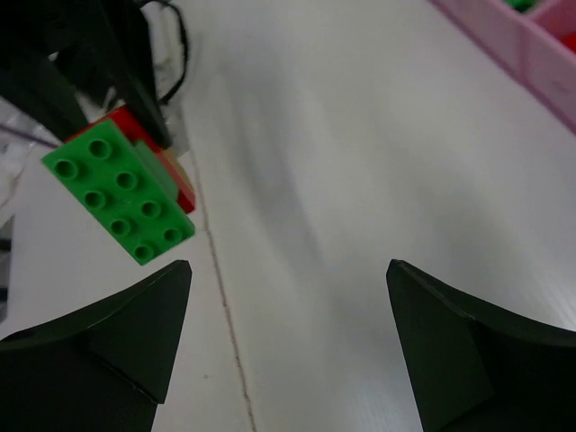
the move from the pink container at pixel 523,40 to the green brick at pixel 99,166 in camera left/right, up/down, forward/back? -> left 236 millimetres, down 98 millimetres, back 88 millimetres
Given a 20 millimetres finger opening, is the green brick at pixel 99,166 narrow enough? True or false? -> false
